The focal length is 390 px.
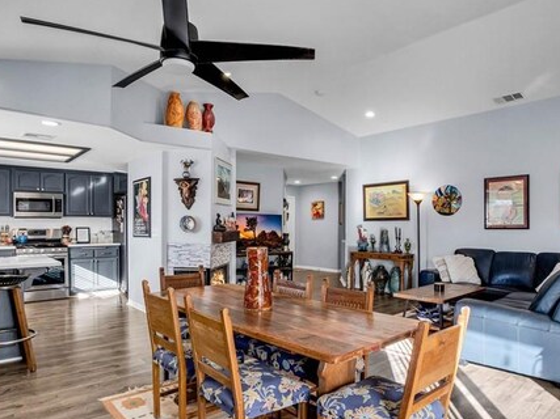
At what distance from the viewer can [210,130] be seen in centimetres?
531

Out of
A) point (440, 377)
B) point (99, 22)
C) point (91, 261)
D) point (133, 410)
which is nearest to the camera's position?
point (440, 377)

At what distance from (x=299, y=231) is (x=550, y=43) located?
24.4 feet

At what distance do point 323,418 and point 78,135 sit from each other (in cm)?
402

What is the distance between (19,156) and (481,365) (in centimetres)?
643

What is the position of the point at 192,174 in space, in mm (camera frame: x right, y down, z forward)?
(-1160, -446, 5198)

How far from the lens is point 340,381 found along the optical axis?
1943 millimetres

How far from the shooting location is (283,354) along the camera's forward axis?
2.33 meters

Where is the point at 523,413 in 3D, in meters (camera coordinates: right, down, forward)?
(1.65, 1.38, 2.59)

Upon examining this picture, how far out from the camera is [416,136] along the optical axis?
6930mm

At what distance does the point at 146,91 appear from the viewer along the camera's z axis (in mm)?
4827

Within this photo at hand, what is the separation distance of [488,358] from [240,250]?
4.21 metres

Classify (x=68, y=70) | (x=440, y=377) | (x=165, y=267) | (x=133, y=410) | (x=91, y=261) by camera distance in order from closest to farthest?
(x=440, y=377)
(x=133, y=410)
(x=68, y=70)
(x=165, y=267)
(x=91, y=261)

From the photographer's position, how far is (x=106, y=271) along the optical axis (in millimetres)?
6831

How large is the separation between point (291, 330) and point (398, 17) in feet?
10.5

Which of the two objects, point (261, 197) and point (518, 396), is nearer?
point (518, 396)

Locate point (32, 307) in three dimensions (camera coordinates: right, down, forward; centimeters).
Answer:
(-370, 147, 576)

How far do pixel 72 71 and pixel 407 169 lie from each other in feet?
17.5

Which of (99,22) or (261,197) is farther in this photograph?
(261,197)

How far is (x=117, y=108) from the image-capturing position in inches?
166

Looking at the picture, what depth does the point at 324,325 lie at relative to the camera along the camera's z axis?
2.01m

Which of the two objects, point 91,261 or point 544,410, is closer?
point 544,410

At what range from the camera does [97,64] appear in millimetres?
3973
